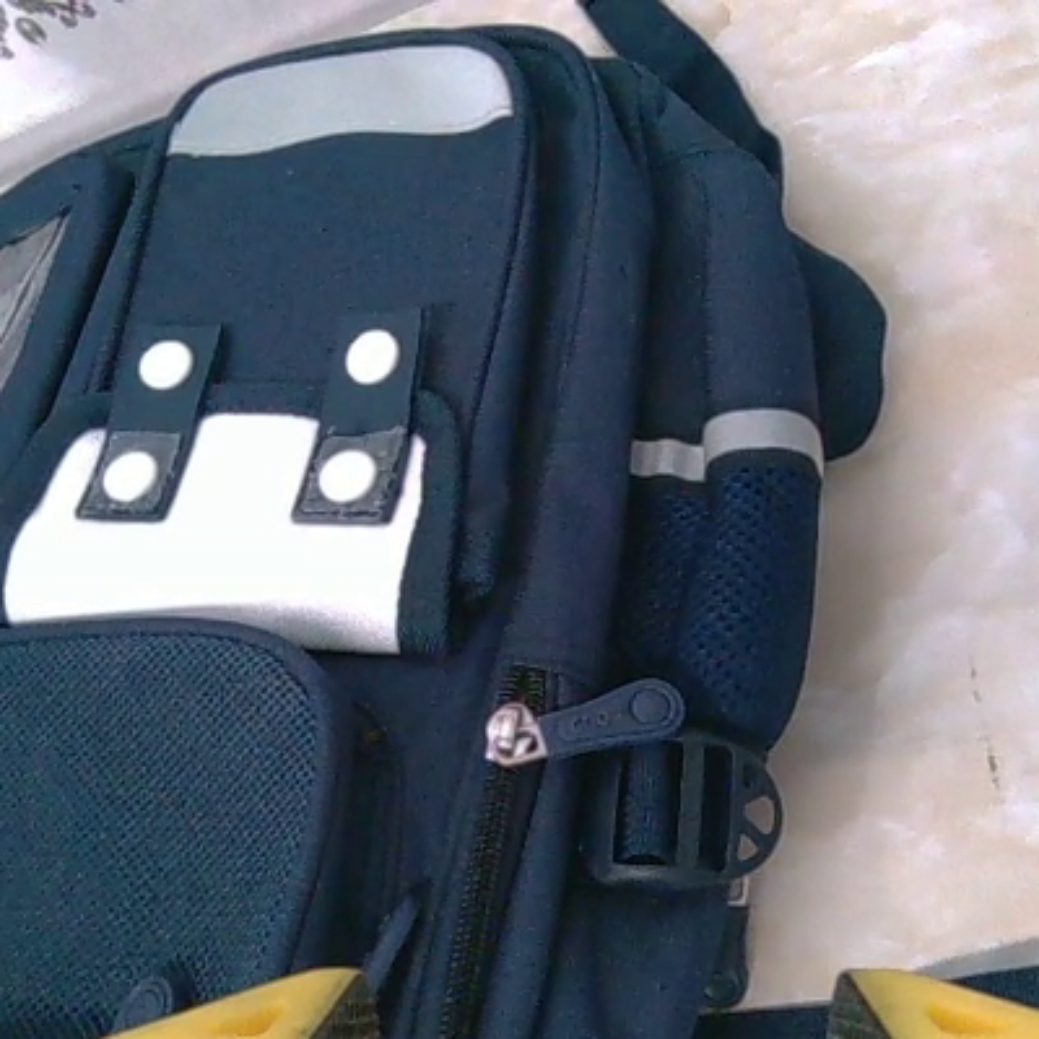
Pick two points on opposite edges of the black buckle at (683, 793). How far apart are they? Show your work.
Physical span ≈ 3.1 cm
Endpoints: (683, 733), (683, 889)
Span in pixels = 889 − 733 = 156 px
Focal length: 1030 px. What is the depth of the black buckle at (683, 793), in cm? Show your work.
Distance = focal length × physical span ÷ span in pixels = 1030 × 3.1 ÷ 156 = 20.5 cm
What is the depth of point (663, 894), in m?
0.209
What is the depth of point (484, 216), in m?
0.263
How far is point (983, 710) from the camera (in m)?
0.255
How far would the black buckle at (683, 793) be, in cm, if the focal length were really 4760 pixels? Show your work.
Distance = focal length × physical span ÷ span in pixels = 4760 × 3.1 ÷ 156 = 94.6 cm
